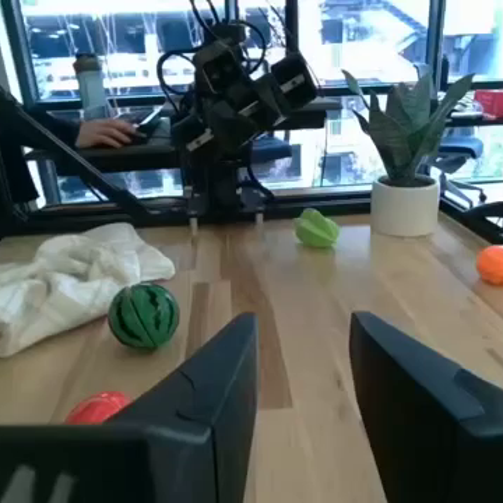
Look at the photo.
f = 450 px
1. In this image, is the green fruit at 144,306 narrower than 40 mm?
no
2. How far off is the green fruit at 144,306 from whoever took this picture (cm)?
40.3 cm
